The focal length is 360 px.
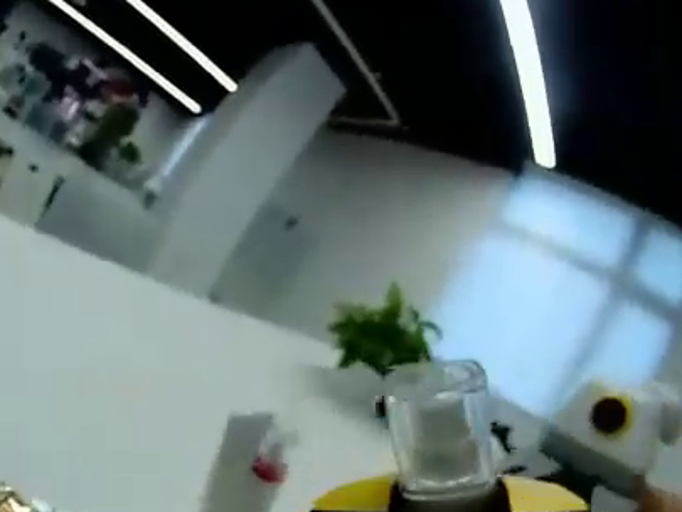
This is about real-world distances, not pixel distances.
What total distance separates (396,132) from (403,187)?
72.1cm

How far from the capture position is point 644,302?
1702mm

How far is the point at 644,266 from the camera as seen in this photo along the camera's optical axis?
70.00 inches

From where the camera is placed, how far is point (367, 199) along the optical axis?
316.2 centimetres

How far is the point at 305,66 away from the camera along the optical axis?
8.756 ft

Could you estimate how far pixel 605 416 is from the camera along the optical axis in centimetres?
14.6

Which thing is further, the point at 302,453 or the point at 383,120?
the point at 383,120

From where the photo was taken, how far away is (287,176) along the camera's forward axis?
3.873 meters

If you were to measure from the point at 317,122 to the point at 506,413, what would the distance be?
274.5 cm

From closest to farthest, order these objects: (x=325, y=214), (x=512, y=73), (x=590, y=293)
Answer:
(x=590, y=293)
(x=512, y=73)
(x=325, y=214)

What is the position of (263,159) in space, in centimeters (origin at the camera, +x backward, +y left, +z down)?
(-287.3, 67.1, -81.0)

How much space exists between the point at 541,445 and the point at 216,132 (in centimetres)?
295.9

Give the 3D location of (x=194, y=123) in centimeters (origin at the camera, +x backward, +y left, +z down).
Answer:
(-492.2, 233.4, -206.6)

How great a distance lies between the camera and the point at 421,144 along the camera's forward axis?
314.6cm

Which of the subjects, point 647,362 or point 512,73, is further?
point 512,73

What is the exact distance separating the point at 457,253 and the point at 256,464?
2449mm

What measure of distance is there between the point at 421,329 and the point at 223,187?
2.198 metres

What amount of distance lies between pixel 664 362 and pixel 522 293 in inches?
43.66

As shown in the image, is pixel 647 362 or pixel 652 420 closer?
pixel 652 420

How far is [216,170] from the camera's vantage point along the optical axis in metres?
2.651

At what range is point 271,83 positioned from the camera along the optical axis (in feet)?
8.475

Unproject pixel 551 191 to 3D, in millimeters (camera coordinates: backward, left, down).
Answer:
(-2346, -1538, -556)

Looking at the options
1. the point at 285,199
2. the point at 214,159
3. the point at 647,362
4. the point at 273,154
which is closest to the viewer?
the point at 647,362
